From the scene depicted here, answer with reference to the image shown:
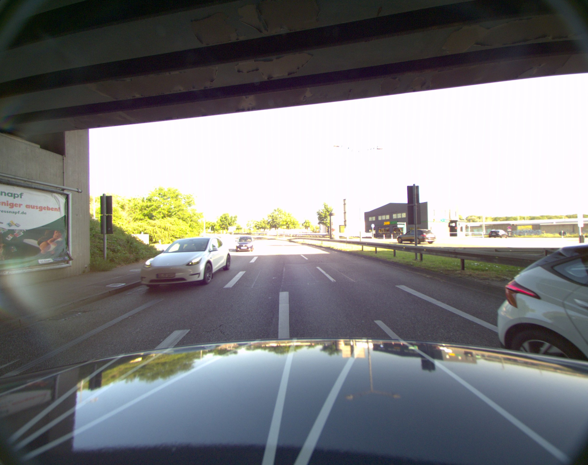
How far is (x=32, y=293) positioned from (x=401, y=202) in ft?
172

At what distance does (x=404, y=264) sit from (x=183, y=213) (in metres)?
54.7

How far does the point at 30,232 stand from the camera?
6.51 metres

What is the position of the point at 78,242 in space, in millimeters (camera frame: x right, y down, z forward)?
(-8419, 309, 8016)

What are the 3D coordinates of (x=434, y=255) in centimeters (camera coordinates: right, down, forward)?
(503, 75, 746)

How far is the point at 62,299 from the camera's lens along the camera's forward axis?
18.0ft

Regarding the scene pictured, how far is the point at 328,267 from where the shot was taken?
995 cm

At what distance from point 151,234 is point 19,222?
40.7 metres

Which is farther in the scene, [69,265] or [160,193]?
[160,193]

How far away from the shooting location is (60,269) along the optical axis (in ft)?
23.8

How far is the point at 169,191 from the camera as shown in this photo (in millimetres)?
53042

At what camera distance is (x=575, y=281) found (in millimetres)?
1685

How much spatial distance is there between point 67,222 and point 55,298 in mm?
3450

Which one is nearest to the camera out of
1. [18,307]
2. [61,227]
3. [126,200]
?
[18,307]

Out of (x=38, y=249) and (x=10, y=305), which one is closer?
(x=10, y=305)

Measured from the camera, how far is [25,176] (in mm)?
6503

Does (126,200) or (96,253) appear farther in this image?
(126,200)

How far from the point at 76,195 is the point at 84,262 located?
2740 millimetres

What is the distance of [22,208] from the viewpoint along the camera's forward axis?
635 cm

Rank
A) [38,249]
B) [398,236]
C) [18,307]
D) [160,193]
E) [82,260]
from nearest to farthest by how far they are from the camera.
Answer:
[18,307], [38,249], [82,260], [398,236], [160,193]

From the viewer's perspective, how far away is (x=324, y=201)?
183ft

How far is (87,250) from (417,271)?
13.0 meters

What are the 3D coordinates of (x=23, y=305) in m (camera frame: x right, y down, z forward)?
(-6.56, 1.71, 4.98)
